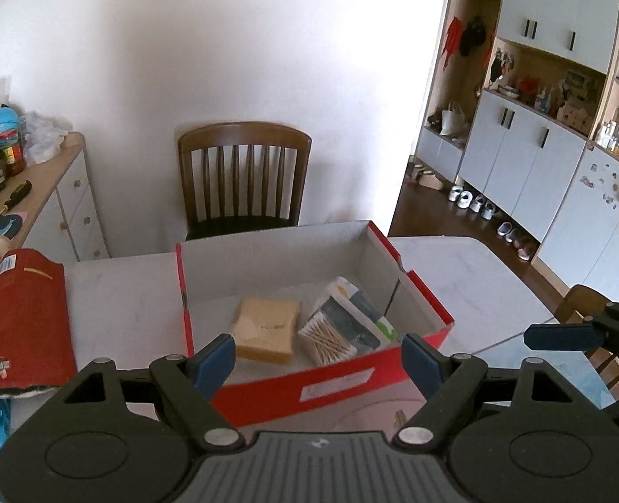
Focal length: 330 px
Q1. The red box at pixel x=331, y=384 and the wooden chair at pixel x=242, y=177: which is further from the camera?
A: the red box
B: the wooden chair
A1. B

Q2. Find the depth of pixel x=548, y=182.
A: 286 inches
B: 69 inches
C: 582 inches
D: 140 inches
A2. B

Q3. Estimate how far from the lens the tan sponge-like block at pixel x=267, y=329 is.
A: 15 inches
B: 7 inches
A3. A

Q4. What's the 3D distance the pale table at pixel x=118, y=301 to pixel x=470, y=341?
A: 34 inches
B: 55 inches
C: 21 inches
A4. C

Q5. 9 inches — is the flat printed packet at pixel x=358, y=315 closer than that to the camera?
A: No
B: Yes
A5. A

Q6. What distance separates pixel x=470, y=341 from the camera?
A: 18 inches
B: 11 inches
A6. A

